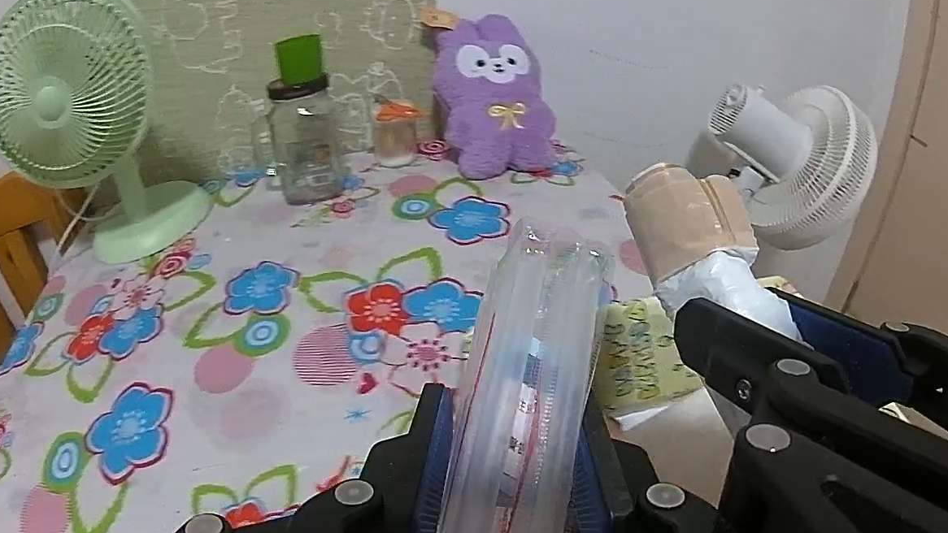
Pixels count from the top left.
i need the depth for the roll seen at (x=694, y=239)
Roughly is fine. Don't use digits.
one hundred thirty-five millimetres
Please work out how wide the purple plush rabbit seen at (x=499, y=101) is. Roughly is fine. Don't use digits.
one hundred twenty-five millimetres
Which lies at the greater depth: the small orange-lidded jar seen at (x=395, y=133) or the flowered tablecloth seen at (x=190, y=353)?
the small orange-lidded jar
distance from camera to the green cap seen at (x=299, y=61)? Roughly is fine. Don't use digits.
four hundred sixty-two millimetres
